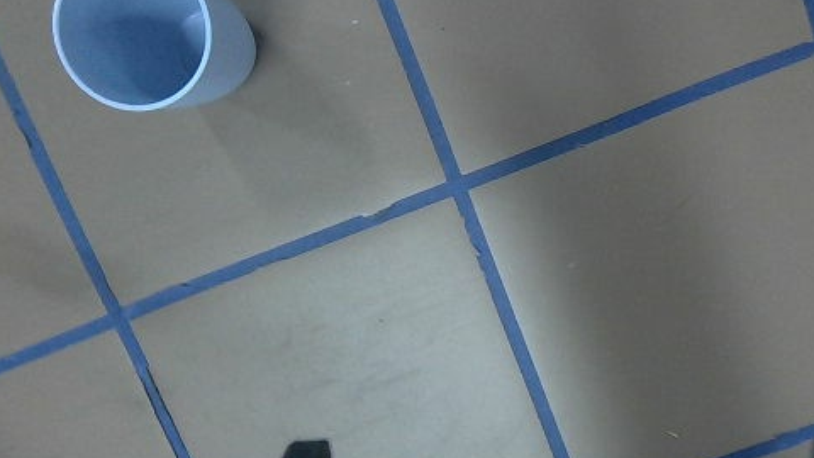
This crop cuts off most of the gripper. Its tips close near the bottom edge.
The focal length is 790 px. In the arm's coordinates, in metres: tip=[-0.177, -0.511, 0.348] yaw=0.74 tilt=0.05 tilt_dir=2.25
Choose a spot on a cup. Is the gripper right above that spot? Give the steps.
Cup: at (153, 31)
Going straight down, the gripper lands at: (542, 234)
Gap right in the image ≈ -0.230 m
Gap up in the image ≈ 0.128 m
Image right, in the arm's axes = (cos(yaw), sin(yaw)) = (cos(0.74), sin(0.74)) = (0.738, 0.674)
Image up, in the arm's axes = (-sin(yaw), cos(yaw)) = (-0.674, 0.738)
Move = gap right · image right + gap up · image up = -0.230 · (0.738, 0.674) + 0.128 · (-0.674, 0.738) = (-0.256, -0.061) m
Target = tip + move = (-0.177, -0.511) + (-0.256, -0.061) = (-0.433, -0.572) m
Distance to move = √((-0.256)² + (-0.061)²) = 0.263 m
Lined up (within 0.02 m)? 0.263 ≥ 0.02, so no
